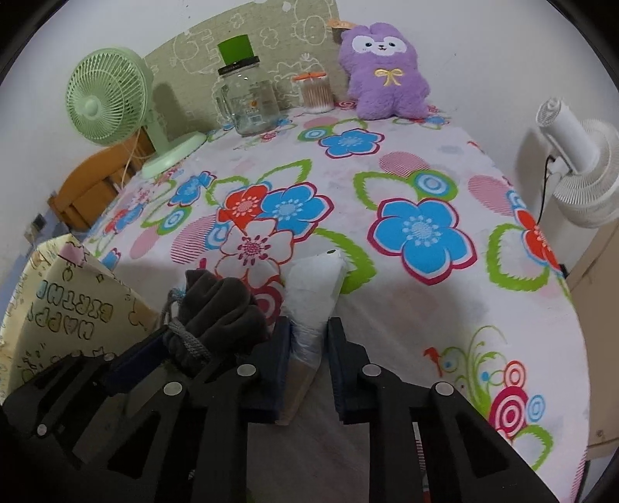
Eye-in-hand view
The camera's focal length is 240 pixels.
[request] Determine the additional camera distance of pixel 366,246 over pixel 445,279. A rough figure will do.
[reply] Pixel 366,246 sits 3 cm further back.
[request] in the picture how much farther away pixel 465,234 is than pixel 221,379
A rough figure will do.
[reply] by 7 cm
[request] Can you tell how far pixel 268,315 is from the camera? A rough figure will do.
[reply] I'd estimate 14 cm.
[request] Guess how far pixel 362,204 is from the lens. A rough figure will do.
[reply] Estimated at 19 cm.
